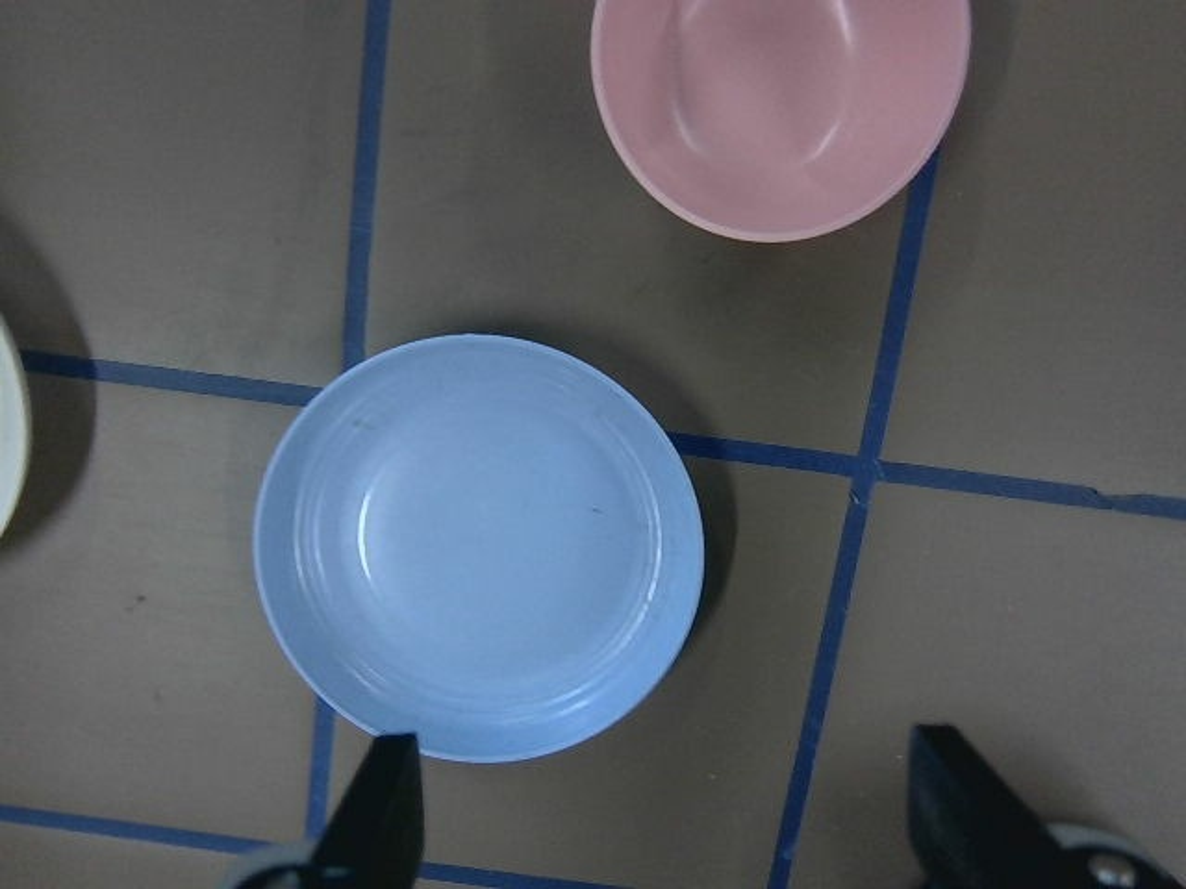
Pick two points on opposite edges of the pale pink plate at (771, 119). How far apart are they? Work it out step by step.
Physical size ≈ 12.6 cm
Opposite edges: (605, 121), (949, 121)
Apparent size = 949 - 605 = 344 px
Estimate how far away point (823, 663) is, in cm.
41.6
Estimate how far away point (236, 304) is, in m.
0.388
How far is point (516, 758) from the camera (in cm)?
40.5
